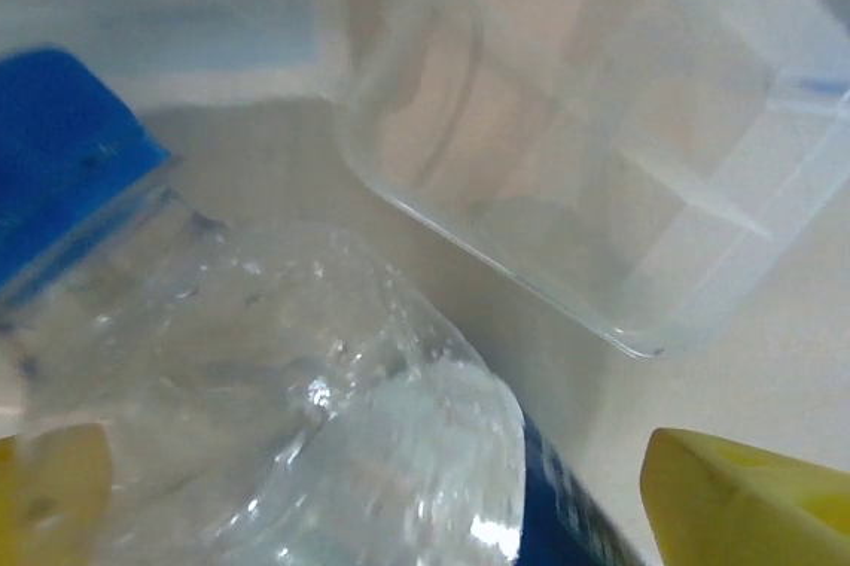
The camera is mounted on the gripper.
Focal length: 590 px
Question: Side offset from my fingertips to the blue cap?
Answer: left: 1.8 inches

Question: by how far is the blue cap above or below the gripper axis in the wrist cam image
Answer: up: 2.0 inches

